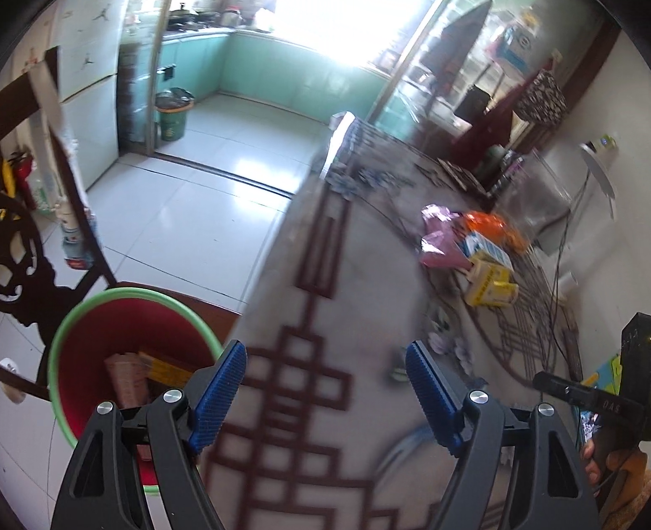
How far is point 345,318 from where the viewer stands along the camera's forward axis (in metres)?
0.259

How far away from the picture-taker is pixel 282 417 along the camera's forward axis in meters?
0.181

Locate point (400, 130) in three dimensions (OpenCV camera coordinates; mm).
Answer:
(364, -664, 1108)

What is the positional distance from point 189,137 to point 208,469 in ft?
6.589

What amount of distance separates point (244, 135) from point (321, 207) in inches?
70.98

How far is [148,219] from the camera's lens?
3.480 feet

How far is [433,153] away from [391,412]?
1214 mm

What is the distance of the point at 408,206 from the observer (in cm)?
44.5

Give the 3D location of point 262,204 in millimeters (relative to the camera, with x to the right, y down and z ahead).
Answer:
(-348, -335, 1376)

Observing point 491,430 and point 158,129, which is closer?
point 491,430

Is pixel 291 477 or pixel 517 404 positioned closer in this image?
pixel 291 477

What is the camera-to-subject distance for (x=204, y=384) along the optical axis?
7.7 centimetres

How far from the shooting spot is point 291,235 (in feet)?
0.995

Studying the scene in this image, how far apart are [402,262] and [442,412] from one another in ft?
0.942

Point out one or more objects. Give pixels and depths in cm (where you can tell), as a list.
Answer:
- white fridge (91, 79)
- tiled kitchen floor (192, 214): 117.4 cm
- green bin (173, 121): 134.6 cm

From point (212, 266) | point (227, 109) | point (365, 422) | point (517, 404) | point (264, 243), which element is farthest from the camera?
point (227, 109)

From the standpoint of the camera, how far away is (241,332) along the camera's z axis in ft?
0.749

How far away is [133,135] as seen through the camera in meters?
1.201
